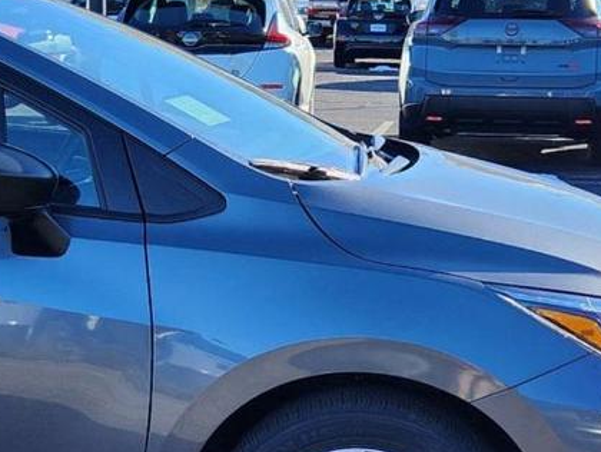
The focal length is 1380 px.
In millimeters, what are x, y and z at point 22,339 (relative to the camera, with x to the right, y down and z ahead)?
(-633, 258, 3102)

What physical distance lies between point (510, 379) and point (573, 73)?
30.4ft

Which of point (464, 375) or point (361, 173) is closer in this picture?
point (464, 375)

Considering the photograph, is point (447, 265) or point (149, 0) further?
point (149, 0)

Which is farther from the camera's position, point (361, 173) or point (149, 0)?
point (149, 0)

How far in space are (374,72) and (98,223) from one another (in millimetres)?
23912

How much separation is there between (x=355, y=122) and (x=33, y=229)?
42.7 feet

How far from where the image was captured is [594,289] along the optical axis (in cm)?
315

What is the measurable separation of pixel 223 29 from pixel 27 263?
8.55 m

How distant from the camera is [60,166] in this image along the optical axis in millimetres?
3299

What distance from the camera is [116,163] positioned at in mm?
3240

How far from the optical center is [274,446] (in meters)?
3.09

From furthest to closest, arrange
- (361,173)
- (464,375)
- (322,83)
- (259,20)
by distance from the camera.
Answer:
(322,83) > (259,20) > (361,173) > (464,375)

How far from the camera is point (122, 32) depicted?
4242 millimetres

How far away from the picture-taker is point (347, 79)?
80.5 feet

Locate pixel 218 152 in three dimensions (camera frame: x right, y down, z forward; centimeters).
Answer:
(-20, -18, 330)

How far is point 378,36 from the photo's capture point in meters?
27.6

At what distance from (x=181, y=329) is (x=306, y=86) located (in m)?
9.48

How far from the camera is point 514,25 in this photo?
11.9m

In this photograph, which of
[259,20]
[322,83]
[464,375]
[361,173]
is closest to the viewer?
[464,375]

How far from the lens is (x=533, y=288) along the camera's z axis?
122 inches

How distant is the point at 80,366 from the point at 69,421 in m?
0.14

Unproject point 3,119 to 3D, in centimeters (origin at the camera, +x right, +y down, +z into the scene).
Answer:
(-73, -26, 337)
